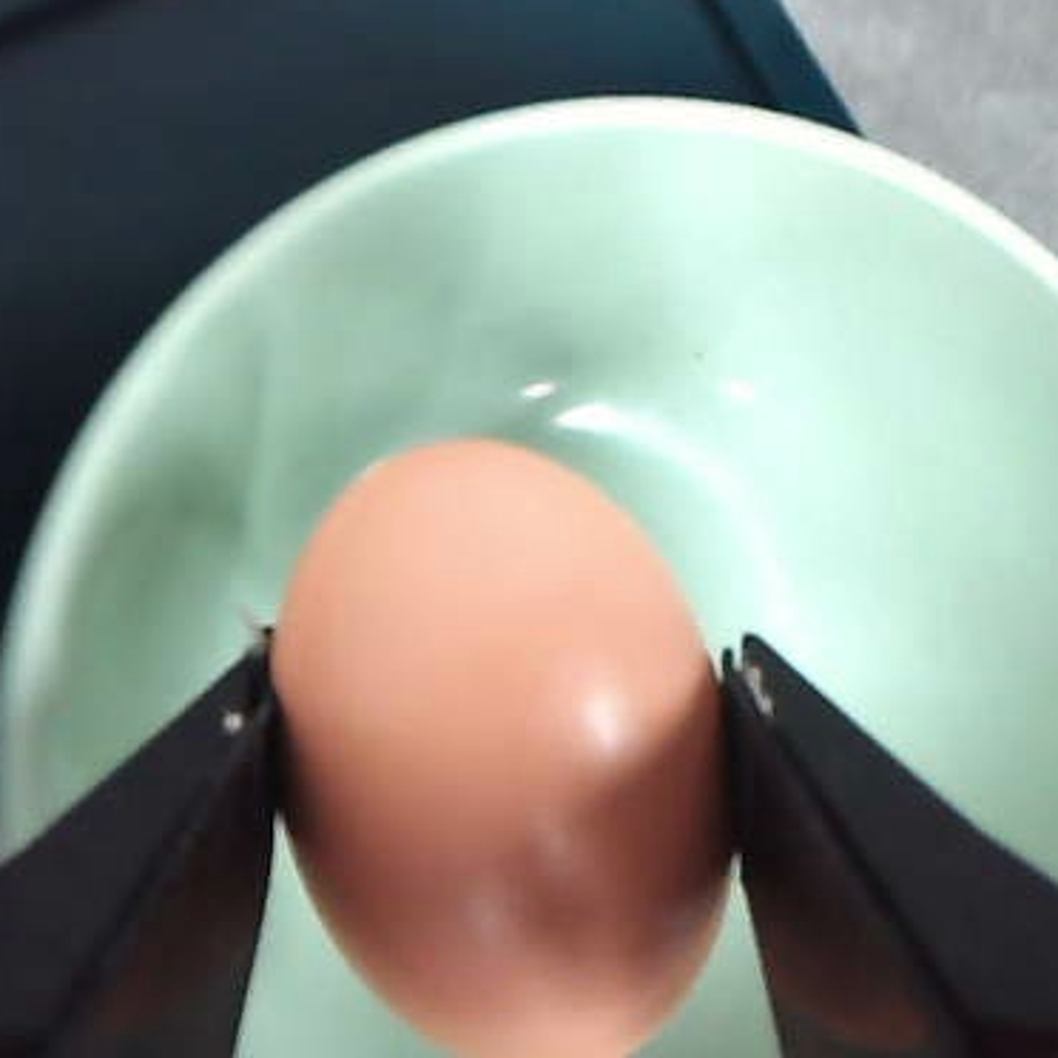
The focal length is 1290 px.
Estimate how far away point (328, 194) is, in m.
0.143
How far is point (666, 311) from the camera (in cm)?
17.7
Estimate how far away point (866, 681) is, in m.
0.184
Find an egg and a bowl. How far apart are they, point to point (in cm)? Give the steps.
Egg: at (496, 675), depth: about 10.2 cm
Bowl: at (908, 462), depth: about 17.6 cm
Gap in the image plane: about 5.6 cm
Depth gap = 17.6 - 10.2 = 7.4 cm
Straight-line distance = sqrt(gap in the image plane^2 + depth gap^2) = sqrt(5.6^2 + 7.4^2) = 9.3 cm
